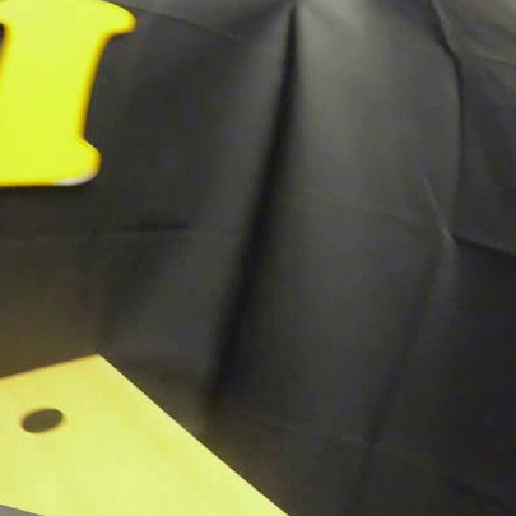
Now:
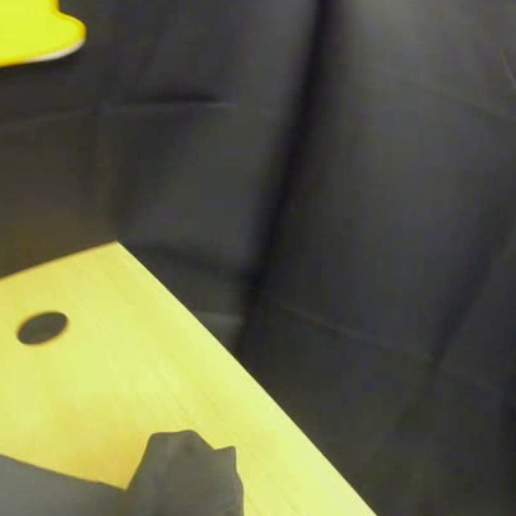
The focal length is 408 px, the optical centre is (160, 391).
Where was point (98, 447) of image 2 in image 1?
[102, 512]
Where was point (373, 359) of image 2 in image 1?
[322, 449]
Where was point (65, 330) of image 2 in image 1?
[62, 424]
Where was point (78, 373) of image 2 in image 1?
[77, 458]
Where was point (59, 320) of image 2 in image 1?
[56, 415]
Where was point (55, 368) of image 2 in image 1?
[57, 452]
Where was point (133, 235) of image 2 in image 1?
[113, 351]
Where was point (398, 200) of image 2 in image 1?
[334, 311]
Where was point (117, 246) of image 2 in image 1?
[101, 360]
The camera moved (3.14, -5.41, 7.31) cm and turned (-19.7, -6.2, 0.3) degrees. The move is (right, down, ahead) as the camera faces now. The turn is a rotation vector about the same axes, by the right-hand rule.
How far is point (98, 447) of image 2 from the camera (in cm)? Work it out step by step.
Match in image 1: (102, 512)
Lens distortion: too large to triangulate
Estimated depth ≈ 29.5 cm
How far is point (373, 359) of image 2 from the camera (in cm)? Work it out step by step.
Match in image 1: (322, 449)
Lens distortion: too large to triangulate
Estimated depth ≈ 49.1 cm
